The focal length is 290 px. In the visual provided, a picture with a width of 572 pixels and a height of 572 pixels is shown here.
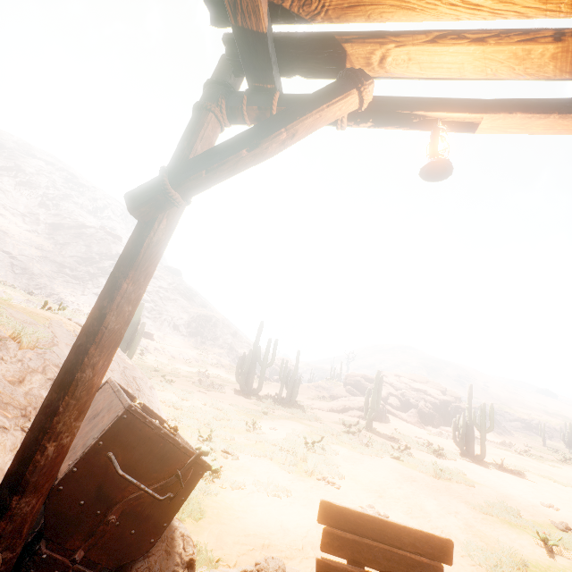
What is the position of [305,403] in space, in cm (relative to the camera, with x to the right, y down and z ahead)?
(150, 919, 2236)

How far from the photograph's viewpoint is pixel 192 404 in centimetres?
1183

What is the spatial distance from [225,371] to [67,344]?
30096 millimetres

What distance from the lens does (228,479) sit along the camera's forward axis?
5.96 metres

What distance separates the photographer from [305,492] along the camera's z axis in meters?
6.21

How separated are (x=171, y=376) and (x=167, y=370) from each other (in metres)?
3.64

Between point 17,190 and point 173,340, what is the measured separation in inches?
1906

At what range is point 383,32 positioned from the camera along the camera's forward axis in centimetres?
220

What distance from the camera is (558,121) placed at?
2174mm

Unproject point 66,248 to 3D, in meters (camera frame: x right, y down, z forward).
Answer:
(-38.02, -6.58, 49.56)

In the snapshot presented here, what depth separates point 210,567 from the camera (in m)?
2.94

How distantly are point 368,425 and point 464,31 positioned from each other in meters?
17.9

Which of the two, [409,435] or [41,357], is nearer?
[41,357]

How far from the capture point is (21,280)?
35.9m

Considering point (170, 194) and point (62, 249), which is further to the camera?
point (62, 249)

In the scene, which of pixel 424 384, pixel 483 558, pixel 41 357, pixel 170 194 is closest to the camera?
pixel 170 194

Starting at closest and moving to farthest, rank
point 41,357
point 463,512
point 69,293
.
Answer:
point 41,357, point 463,512, point 69,293

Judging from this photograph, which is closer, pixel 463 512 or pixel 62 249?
pixel 463 512

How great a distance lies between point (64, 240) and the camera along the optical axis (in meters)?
51.7

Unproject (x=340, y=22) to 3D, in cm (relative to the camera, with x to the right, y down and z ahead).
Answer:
(41, -198, 216)

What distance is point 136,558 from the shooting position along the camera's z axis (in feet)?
7.65

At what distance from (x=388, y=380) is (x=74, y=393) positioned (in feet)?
109

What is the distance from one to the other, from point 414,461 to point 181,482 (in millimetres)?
11791
